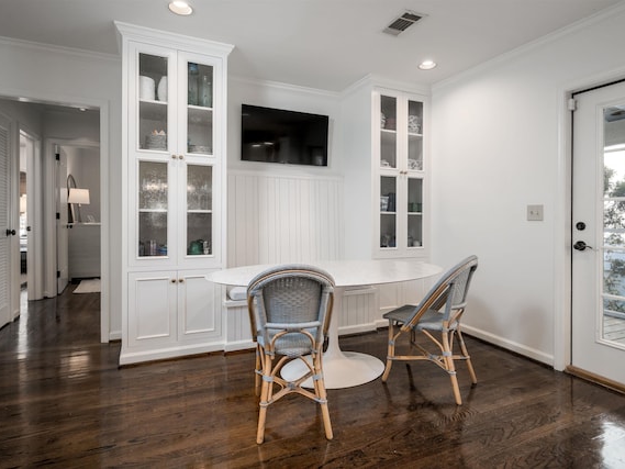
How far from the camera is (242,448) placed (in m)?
1.77

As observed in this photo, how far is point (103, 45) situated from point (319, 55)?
1776 mm

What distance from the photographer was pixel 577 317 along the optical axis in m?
2.72

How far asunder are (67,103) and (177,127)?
1092mm

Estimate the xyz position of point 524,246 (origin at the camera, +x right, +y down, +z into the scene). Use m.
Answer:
(1.74, 0.10, 3.03)

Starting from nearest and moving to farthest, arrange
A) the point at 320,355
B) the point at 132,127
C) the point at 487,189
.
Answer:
1. the point at 320,355
2. the point at 132,127
3. the point at 487,189

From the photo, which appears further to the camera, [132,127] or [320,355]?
[132,127]

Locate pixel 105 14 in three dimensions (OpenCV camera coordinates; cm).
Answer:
(-143, -152, 253)

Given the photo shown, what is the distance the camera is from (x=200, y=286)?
119 inches

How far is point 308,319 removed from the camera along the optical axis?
1.92m

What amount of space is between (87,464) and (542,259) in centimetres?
319

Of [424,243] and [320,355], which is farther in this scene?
[424,243]

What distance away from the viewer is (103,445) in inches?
70.2

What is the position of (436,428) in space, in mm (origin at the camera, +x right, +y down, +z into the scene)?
(656, 1028, 1946)

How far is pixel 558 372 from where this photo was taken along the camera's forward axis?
106 inches

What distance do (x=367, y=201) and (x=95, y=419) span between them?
2.79m

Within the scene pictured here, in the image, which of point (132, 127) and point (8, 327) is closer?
point (132, 127)

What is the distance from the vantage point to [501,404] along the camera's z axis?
2208 mm

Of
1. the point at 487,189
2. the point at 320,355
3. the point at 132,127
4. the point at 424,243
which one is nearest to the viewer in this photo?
the point at 320,355

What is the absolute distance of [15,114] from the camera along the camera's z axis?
3.86 metres

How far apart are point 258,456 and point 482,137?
10.3ft

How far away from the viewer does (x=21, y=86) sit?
2987 millimetres

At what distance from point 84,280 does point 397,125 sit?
589cm
